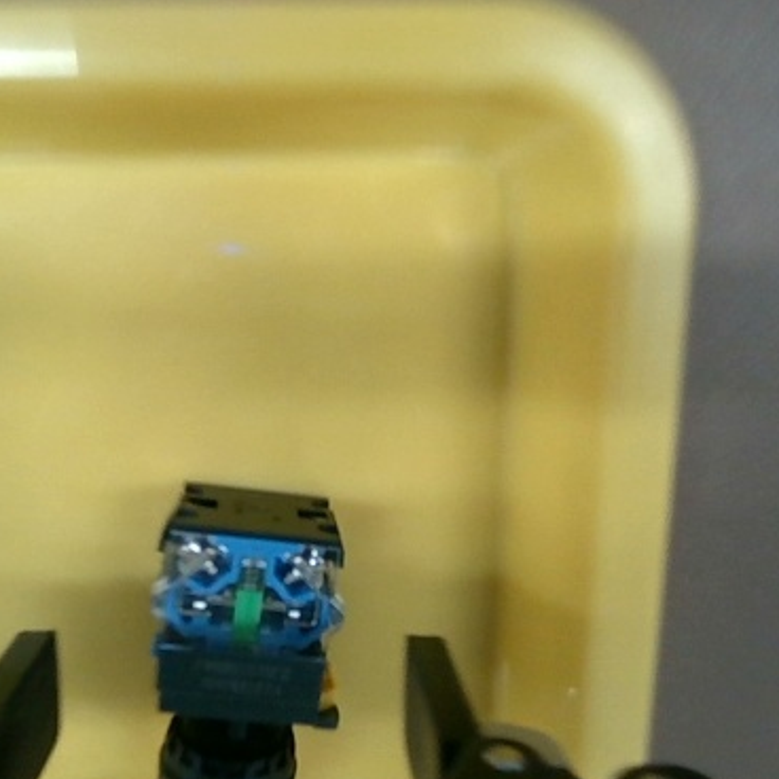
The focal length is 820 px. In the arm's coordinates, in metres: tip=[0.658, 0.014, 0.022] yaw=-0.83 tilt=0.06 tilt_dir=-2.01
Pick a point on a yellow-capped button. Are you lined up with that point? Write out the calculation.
Yellow-capped button: pixel (242, 646)
Going straight down, the gripper lands at: (237, 671)
Error right in the image ≈ 0.001 m
Error up in the image ≈ 0.007 m
Image right, in the arm's axes = (cos(yaw), sin(yaw)) = (cos(-0.83), sin(-0.83)) = (0.675, -0.738)
Image up, in the arm's axes = (-sin(yaw), cos(yaw)) = (0.738, 0.675)
Move = error right × image right + error up × image up = 0.001 × (0.675, -0.738) + 0.007 × (0.738, 0.675) = (0.006, 0.004) m
New position = tip + move = (0.658, 0.014) + (0.006, 0.004) = (0.664, 0.018) m
Distance to move = √(0.006² + 0.004²) = 0.007 m
Lined up (within 0.02 m)? 0.007 < 0.02, so yes
